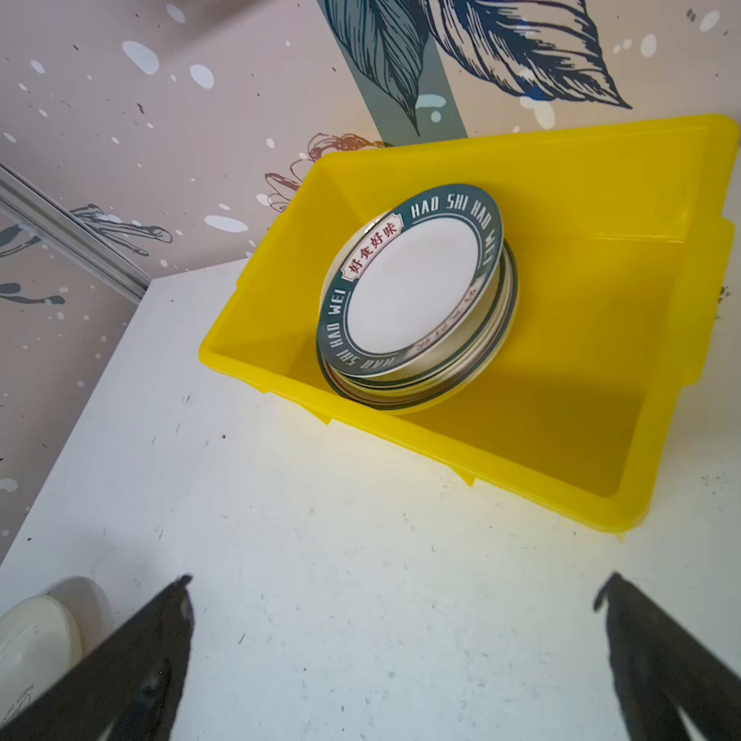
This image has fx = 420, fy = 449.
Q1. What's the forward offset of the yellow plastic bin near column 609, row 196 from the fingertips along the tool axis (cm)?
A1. 27.8 cm

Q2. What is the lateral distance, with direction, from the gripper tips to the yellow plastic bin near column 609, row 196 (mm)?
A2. 165 mm to the right

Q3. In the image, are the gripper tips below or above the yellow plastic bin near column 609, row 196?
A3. below

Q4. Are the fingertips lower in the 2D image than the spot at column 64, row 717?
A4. no

